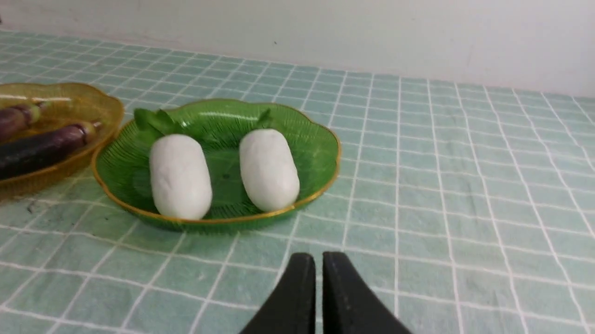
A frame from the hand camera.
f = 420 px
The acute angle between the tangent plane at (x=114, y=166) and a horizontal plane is 58°.
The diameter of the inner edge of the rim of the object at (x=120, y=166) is 23.0 cm.
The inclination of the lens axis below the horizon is 33°.
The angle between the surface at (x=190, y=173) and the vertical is 59°.
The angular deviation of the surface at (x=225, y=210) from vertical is 76°.
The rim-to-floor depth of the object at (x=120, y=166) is 3.9 cm.
